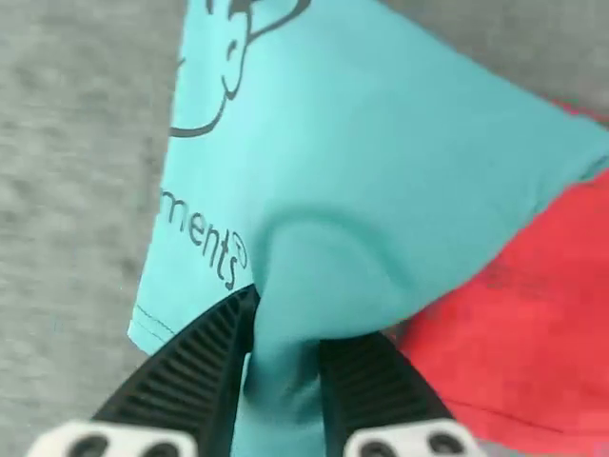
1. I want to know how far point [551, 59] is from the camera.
About 0.205 meters.
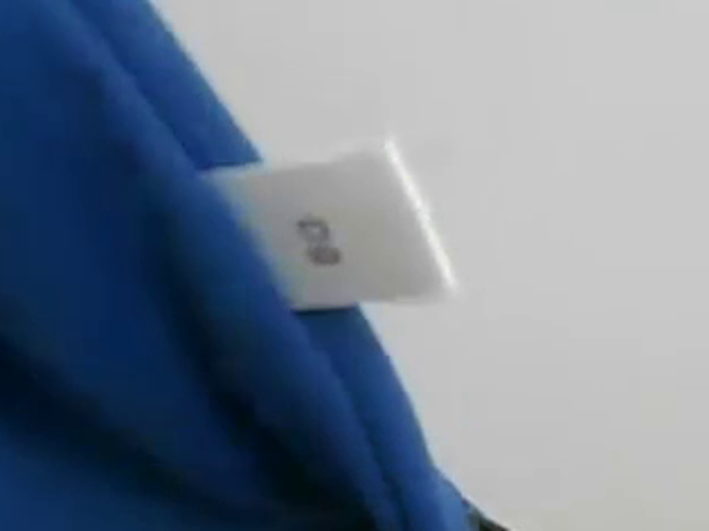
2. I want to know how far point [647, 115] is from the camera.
About 0.431 meters.
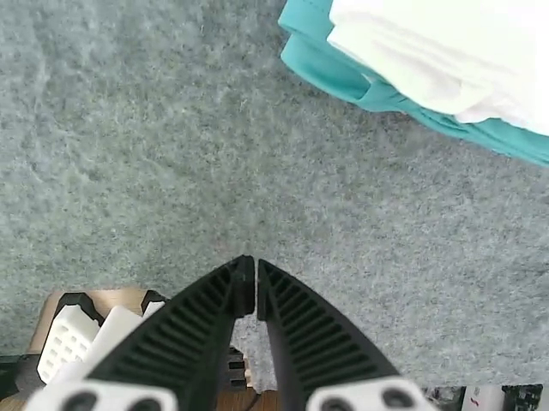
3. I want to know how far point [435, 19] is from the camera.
About 0.129 meters.
